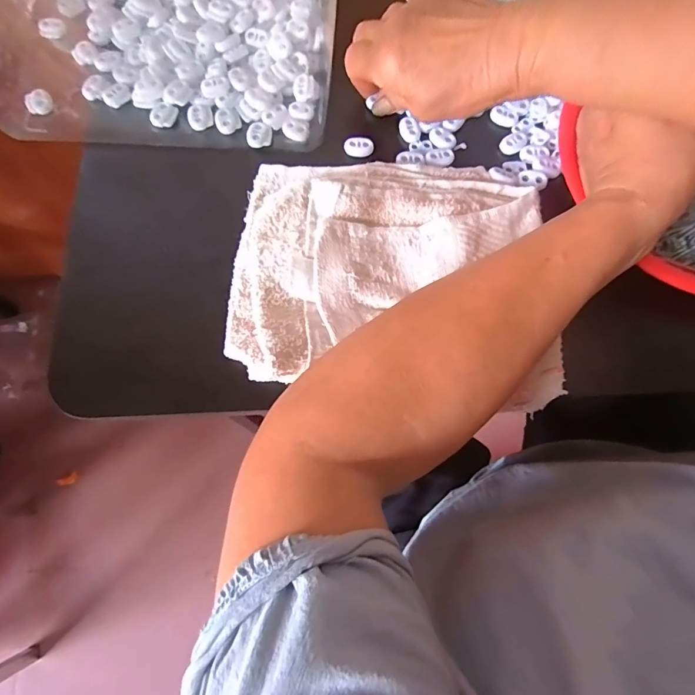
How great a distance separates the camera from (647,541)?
20.3cm

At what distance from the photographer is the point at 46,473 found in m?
0.953

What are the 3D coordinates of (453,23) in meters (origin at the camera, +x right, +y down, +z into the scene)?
(0.064, -0.197, 0.259)

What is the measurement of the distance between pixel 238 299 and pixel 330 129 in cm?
16.4

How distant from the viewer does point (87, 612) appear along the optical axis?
3.244 ft

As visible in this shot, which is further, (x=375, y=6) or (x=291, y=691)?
(x=375, y=6)

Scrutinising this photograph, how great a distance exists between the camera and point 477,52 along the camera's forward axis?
0.824 ft

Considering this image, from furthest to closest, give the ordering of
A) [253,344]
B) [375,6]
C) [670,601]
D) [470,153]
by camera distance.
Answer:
1. [375,6]
2. [470,153]
3. [253,344]
4. [670,601]

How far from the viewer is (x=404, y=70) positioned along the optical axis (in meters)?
0.271

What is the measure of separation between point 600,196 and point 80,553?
123.2 centimetres

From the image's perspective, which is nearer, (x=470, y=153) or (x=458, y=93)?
(x=458, y=93)

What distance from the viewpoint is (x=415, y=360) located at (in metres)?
0.210

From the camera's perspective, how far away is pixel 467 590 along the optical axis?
0.760 feet

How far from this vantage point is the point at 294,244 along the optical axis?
289 millimetres

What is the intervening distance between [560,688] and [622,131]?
0.909ft

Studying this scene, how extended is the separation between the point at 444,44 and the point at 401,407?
0.223 m

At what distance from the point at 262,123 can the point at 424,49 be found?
0.136 m

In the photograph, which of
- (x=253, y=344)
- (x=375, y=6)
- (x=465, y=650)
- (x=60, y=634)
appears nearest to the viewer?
(x=465, y=650)

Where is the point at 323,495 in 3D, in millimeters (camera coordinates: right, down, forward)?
(-11, 66, 188)

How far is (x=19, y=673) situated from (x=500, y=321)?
1.166m

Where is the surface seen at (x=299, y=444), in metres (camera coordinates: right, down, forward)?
(-0.022, 0.045, 0.195)

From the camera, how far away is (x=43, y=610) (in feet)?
3.072

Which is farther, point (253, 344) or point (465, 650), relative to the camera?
point (253, 344)
